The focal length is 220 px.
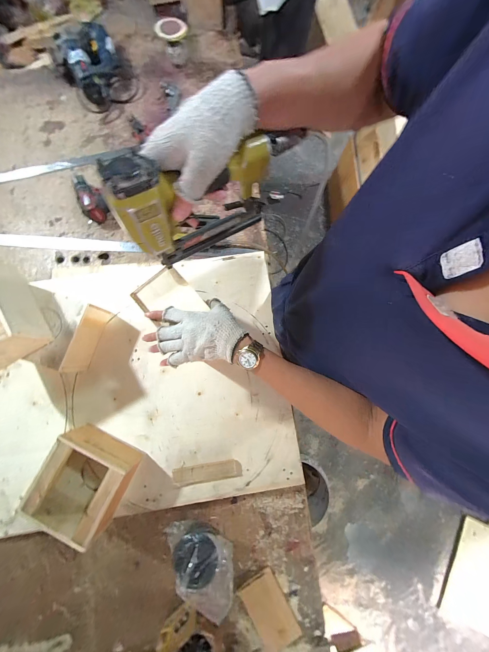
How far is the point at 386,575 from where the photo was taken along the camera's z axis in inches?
46.65

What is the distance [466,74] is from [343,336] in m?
0.233

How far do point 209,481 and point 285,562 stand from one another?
286 millimetres

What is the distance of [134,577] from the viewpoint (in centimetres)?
51.0

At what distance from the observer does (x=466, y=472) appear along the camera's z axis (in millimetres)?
198

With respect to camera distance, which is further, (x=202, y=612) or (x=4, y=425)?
(x=4, y=425)

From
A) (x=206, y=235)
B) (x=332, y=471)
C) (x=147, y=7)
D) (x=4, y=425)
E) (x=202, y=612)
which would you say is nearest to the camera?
(x=206, y=235)

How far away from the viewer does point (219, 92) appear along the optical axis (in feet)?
0.685

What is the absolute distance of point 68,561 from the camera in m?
0.501

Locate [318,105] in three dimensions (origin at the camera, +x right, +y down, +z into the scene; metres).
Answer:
(0.089, -0.265, 0.270)

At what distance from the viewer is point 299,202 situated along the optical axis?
146.3 cm

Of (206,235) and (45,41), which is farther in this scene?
(45,41)

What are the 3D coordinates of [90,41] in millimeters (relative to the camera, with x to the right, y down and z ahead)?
(-478, -881, 696)

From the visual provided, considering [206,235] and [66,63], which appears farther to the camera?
[66,63]

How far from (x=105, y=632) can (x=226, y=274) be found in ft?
2.832

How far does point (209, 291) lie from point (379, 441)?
0.488 metres

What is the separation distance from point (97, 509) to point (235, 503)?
0.307 metres

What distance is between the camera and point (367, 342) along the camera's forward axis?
26.3cm

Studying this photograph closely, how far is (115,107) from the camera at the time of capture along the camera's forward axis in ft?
2.362

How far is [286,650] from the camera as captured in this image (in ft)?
1.698

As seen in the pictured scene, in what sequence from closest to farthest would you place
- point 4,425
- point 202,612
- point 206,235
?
point 206,235, point 202,612, point 4,425

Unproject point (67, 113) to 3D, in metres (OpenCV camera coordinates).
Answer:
(-0.564, -0.677, 0.716)

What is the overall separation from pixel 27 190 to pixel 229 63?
0.774 meters
